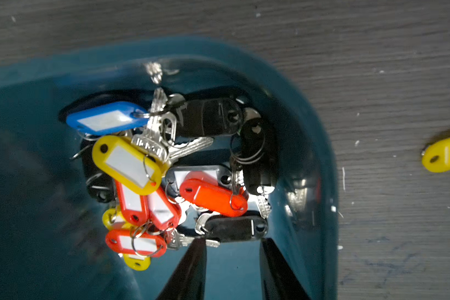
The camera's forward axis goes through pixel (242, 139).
What is the position of the blue tag in metres, measured from the camera along the axes x right, y down, z forward? (-0.073, -0.012, 0.104)
Assuming camera axes x right, y down, z forward, what's the position vector of the yellow-tagged key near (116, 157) with respect to the gripper fingertips, in metres? (-0.076, -0.041, 0.019)
